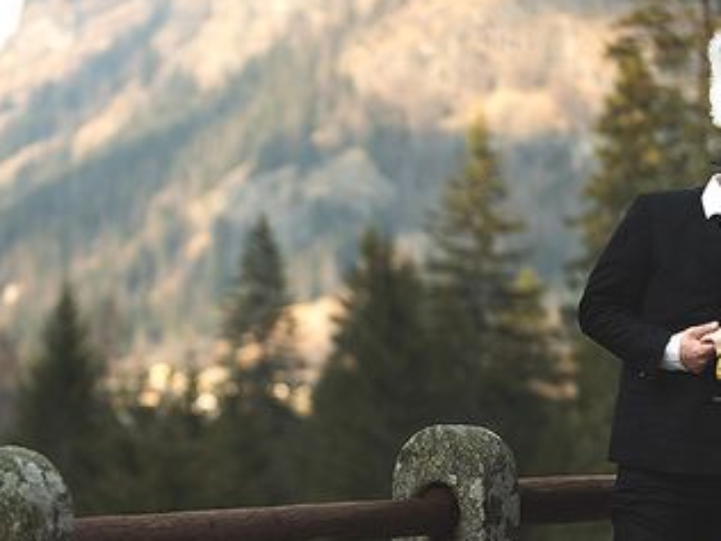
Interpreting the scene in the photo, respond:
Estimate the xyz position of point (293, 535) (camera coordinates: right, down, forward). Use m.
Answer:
(-0.18, 0.69, 4.53)

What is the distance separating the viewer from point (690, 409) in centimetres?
496

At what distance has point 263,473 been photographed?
1421 inches

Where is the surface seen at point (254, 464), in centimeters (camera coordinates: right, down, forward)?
(-219, 401, 3578)

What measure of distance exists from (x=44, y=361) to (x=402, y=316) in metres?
13.1

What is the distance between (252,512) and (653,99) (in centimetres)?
3123

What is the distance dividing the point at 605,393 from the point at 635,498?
97.3 feet

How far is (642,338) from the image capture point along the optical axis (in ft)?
16.2

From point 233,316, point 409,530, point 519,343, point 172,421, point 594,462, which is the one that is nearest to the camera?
point 409,530

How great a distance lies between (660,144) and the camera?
115 feet

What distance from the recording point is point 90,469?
34.7 m

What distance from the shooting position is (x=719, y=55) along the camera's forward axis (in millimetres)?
5391

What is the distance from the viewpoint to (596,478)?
555 cm

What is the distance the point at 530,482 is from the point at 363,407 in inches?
1511

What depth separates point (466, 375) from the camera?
4758 centimetres

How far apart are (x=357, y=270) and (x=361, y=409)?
6.12m

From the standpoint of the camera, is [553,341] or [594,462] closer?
[594,462]

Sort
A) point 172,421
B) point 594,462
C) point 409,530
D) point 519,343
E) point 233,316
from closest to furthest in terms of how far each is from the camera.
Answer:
point 409,530 → point 172,421 → point 594,462 → point 519,343 → point 233,316

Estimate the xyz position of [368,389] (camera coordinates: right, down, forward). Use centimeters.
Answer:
(21, 305, 4473)

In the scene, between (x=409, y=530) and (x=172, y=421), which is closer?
(x=409, y=530)

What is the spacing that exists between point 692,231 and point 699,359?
44 centimetres

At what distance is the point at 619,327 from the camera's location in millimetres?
5023

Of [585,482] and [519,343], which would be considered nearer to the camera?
[585,482]
